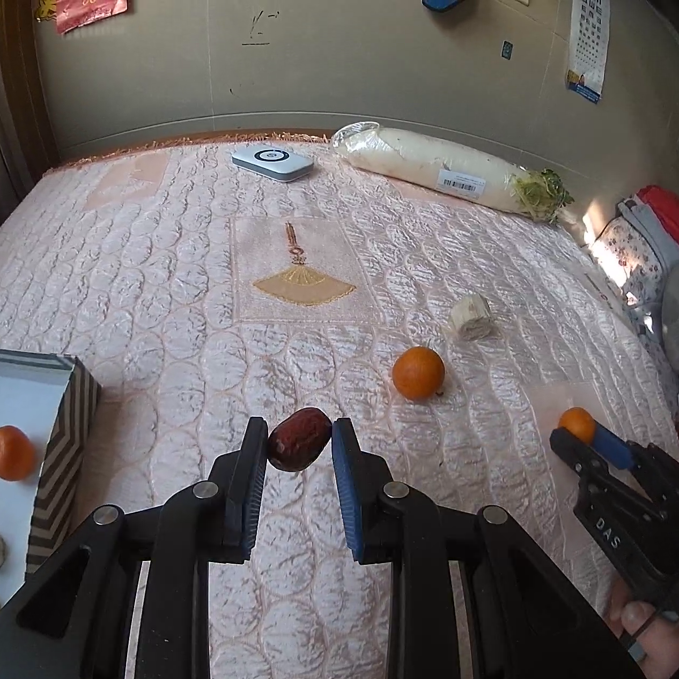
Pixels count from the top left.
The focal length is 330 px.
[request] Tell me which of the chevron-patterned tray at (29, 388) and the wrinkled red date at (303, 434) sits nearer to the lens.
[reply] the wrinkled red date
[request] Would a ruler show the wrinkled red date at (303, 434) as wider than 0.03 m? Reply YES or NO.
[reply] NO
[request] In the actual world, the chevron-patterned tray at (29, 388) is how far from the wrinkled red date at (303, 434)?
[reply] 20.5 cm
